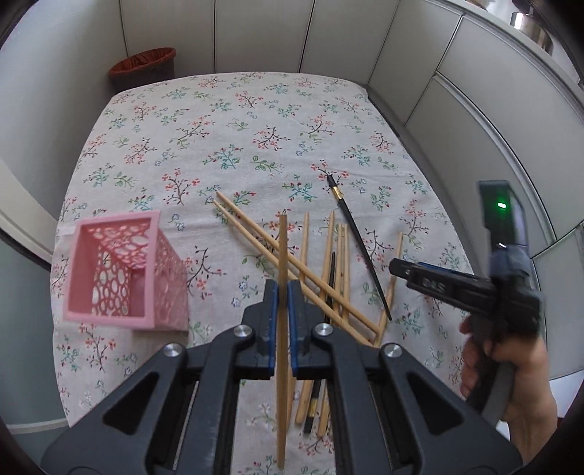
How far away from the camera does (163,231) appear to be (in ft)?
0.76

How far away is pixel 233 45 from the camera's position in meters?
0.71

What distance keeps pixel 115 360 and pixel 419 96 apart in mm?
1148

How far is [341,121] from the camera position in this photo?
36.5cm

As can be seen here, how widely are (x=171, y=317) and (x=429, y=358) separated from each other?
0.28 metres

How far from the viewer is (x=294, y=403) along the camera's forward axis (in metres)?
0.17

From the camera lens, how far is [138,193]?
24.4 centimetres

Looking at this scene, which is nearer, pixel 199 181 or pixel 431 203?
pixel 199 181

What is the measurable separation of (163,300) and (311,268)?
15.2cm

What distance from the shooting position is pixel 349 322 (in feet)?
0.69

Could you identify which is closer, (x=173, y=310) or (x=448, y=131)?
(x=173, y=310)

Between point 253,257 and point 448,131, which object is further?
point 448,131

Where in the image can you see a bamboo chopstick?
(281, 255)

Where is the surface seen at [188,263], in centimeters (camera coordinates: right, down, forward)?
(-9.8, 3.5, 22.1)

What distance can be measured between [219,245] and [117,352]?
0.552ft

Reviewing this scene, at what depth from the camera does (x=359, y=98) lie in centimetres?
42.1

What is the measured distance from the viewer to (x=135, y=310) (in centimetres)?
18.4

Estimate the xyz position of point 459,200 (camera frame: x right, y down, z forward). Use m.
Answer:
(0.651, -0.109, 0.628)
